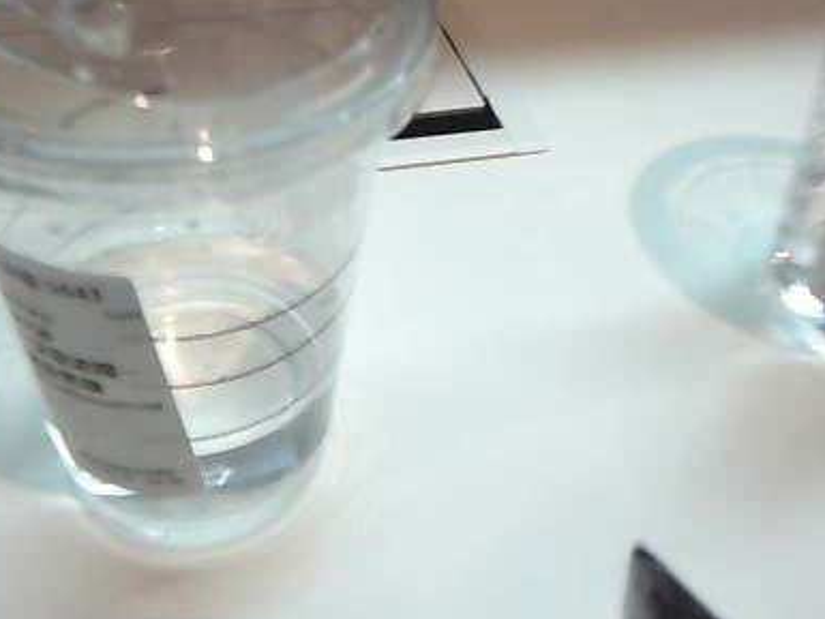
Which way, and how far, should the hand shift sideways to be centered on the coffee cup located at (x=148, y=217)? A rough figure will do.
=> Left 2 cm
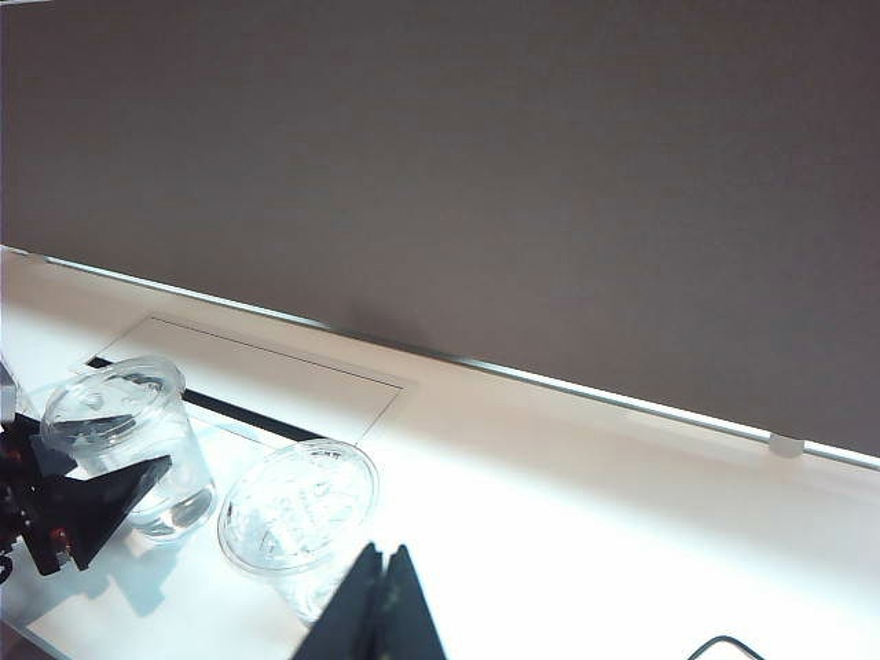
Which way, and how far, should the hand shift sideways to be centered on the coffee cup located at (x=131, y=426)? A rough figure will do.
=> Left 22 cm
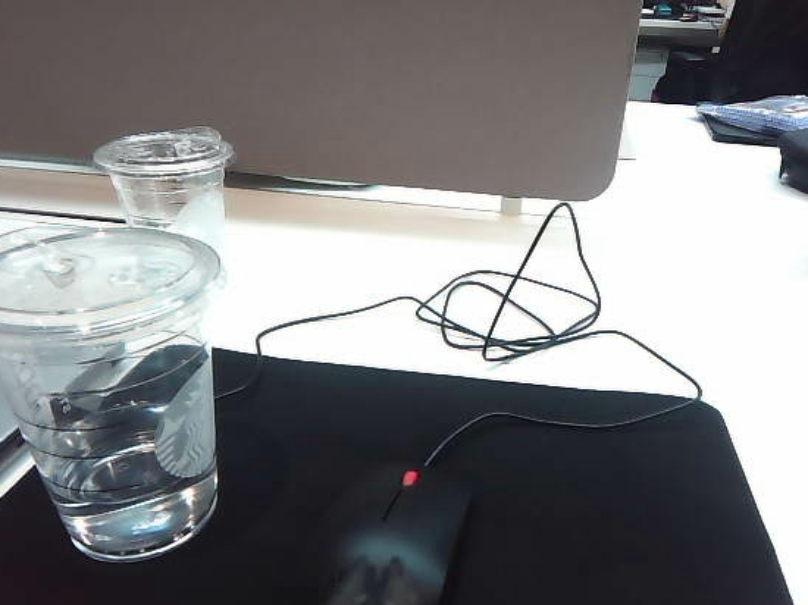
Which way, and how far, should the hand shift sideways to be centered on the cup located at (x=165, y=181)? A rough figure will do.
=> Left 19 cm
